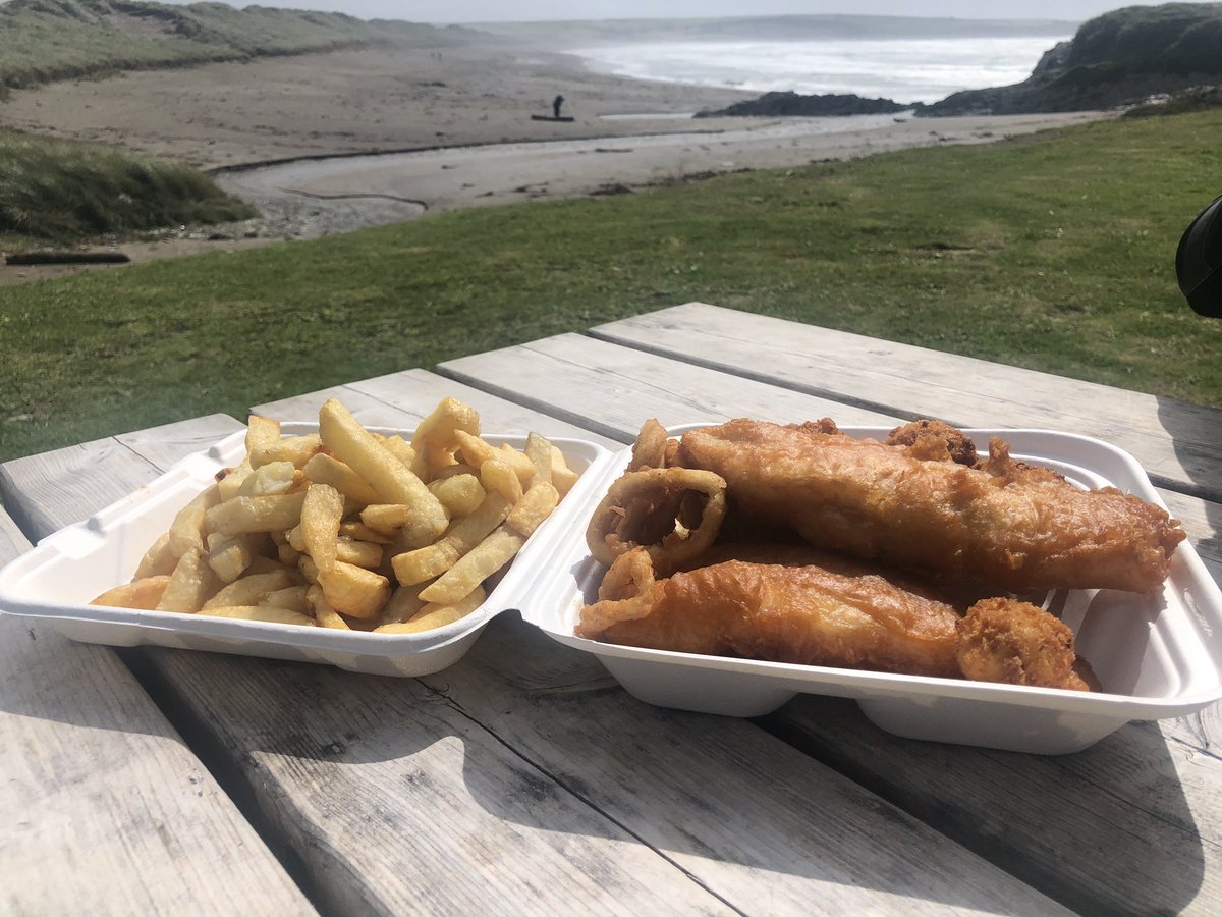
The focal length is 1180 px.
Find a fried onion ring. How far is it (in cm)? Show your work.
Pixel: (658, 516)
Opposite edges: (586, 536), (725, 497)
Size in the image = √((725 − 586)² + (536 − 497)²) = 144 px
Real size ≈ 6.0 cm
Distance = focal length × real size ÷ size in the image = 1180 × 6.0 ÷ 144 = 49.2 cm
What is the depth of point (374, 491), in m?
0.531
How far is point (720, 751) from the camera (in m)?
0.452
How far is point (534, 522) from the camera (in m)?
0.523
